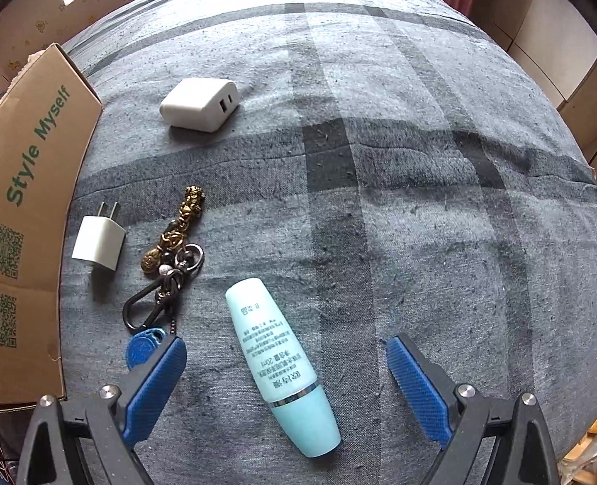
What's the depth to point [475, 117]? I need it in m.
0.161
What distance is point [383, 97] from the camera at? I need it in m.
0.164
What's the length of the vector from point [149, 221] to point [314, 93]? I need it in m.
0.145
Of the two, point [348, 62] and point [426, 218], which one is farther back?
point [348, 62]
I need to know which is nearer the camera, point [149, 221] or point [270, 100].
point [149, 221]
